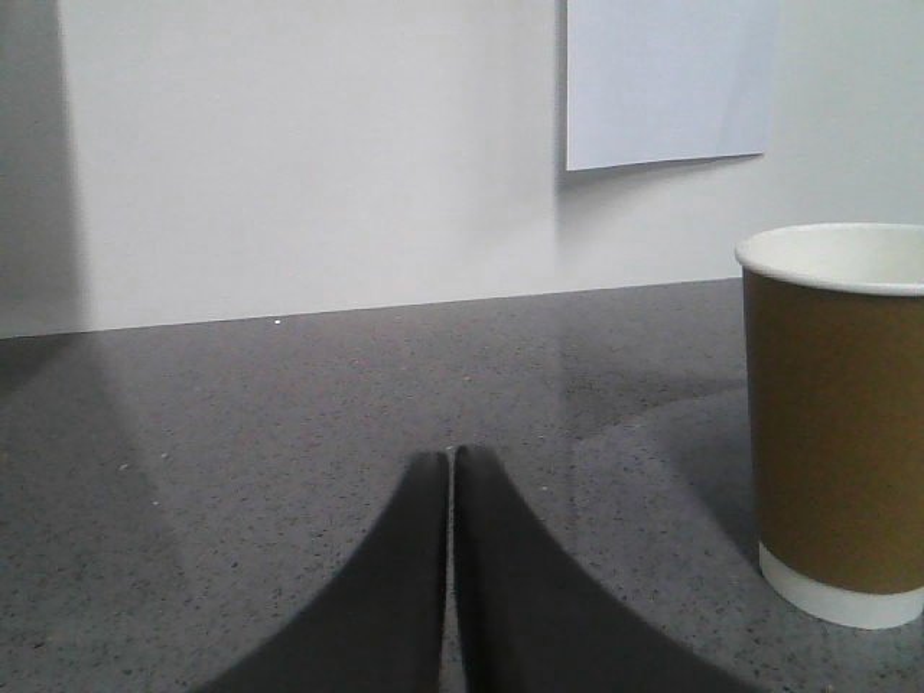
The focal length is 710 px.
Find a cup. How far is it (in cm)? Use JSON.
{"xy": [836, 420], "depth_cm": 23.2}
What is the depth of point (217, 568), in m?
0.306
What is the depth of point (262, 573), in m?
0.300
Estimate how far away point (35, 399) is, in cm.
50.3
